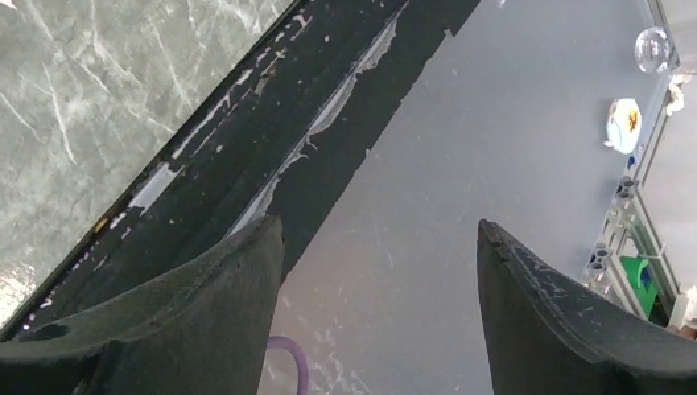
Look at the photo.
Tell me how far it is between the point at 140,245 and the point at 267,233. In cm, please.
roughly 23 cm
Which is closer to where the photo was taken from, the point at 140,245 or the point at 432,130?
the point at 140,245
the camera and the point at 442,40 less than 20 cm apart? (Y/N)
N
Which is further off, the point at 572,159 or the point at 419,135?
the point at 572,159
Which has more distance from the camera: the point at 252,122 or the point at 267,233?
the point at 252,122
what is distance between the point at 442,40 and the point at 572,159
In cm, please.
roughly 27 cm
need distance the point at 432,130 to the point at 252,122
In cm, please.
roughly 18 cm
